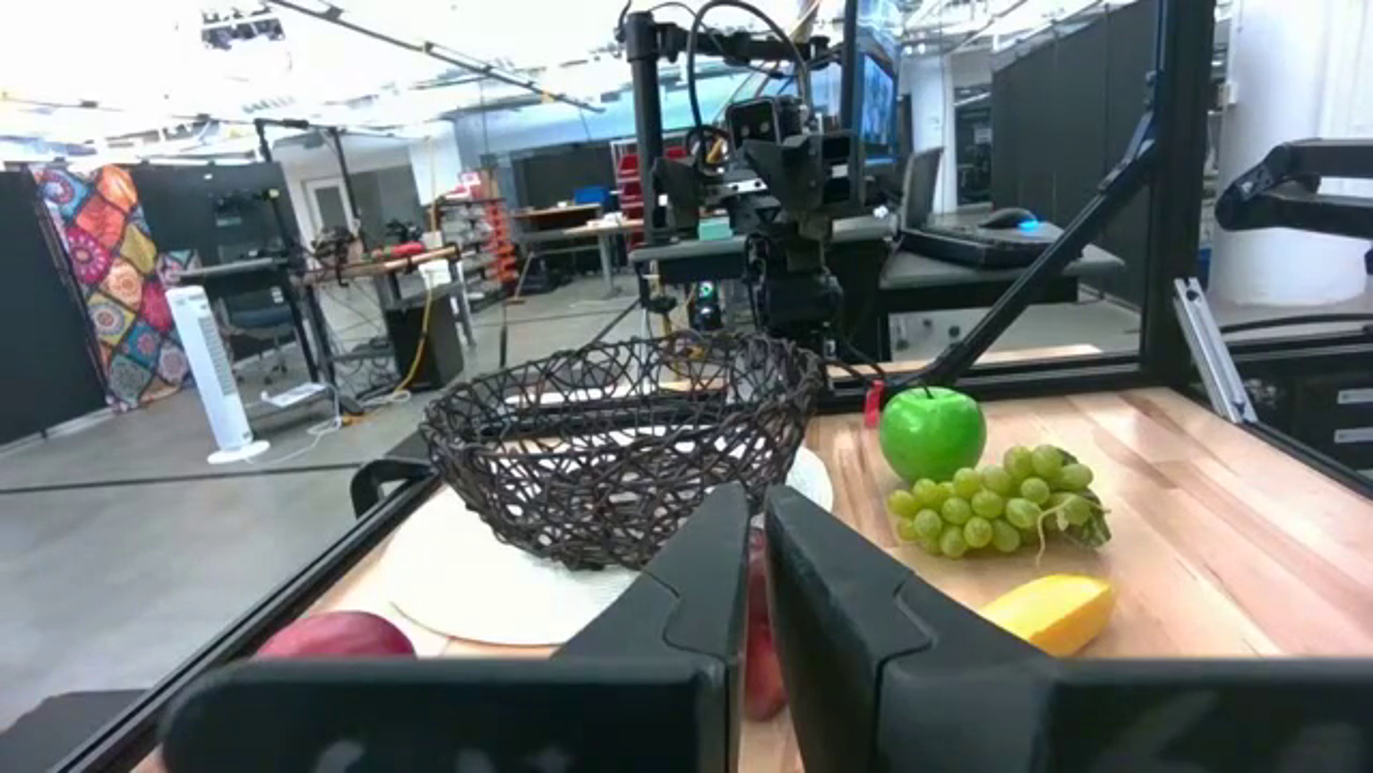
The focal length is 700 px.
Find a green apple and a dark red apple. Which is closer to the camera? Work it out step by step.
Green apple: at (932, 428), depth ≈ 42.9 cm
Dark red apple: at (331, 634), depth ≈ 31.0 cm
Depths: 31.0 < 42.9
Closer: dark red apple
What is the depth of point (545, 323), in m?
3.93
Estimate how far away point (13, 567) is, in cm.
228.9
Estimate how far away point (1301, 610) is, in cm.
29.8
